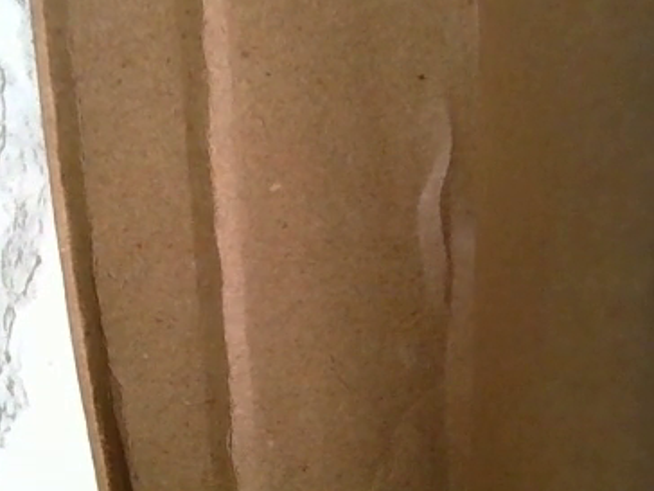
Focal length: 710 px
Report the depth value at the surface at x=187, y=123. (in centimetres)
6.4 centimetres
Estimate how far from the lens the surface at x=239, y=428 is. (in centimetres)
6.5 centimetres
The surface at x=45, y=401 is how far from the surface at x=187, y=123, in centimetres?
17.8 centimetres
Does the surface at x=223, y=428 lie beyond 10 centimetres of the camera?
no
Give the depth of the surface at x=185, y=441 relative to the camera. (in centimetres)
6.6 centimetres
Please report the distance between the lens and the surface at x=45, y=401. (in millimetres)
215 millimetres
